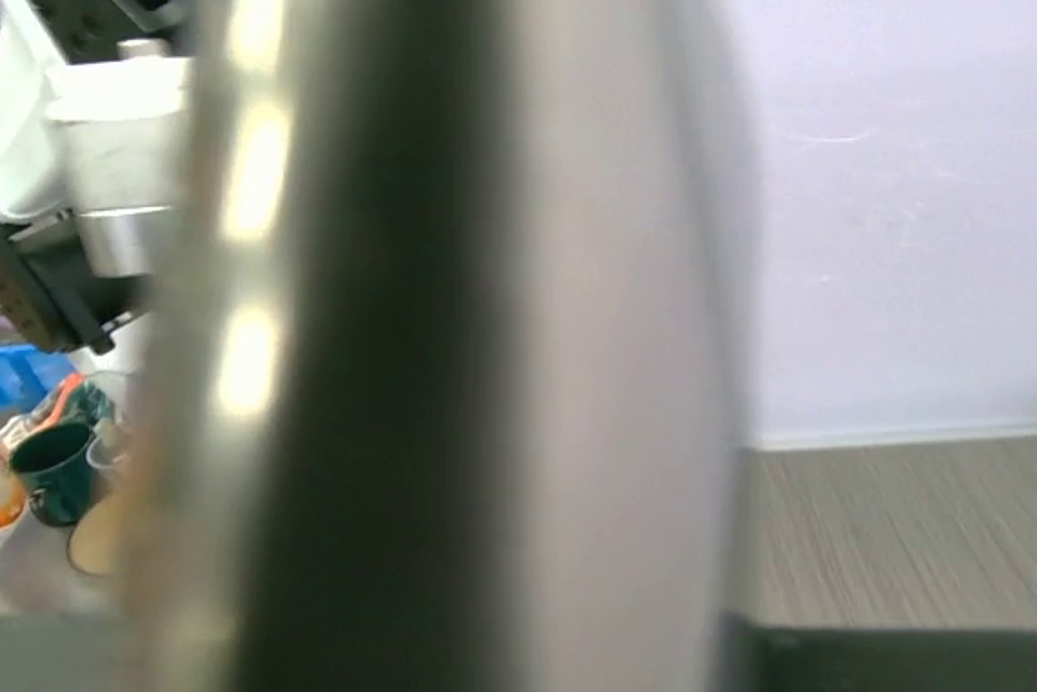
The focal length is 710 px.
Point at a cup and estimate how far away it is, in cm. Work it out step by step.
Location: (48, 460)
Endpoints: (49, 426), (54, 526)
Size in the image = √((54 − 49)² + (526 − 426)²) = 100 px
Actual size ≈ 11.3 cm
Distance from the camera = focal length × actual size / size in the image = 710 × 11.3 / 100 = 80.2 cm
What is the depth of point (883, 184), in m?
0.625
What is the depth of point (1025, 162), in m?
0.606
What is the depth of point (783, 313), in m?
0.711
